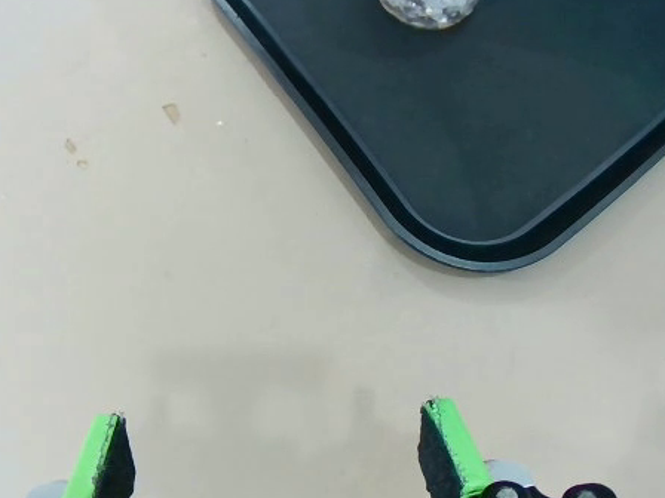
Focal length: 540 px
Range to pixel (138, 440)? Tell me briefly.
=> Looks like 237 millimeters.
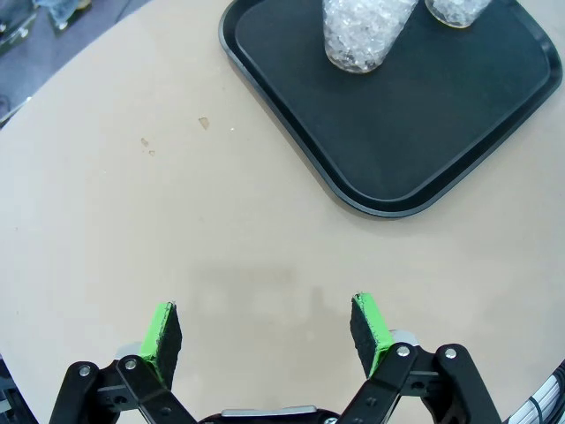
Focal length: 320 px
Range to pixel (275, 341)? Tell me briefly.
=> Looks like 240 millimeters.
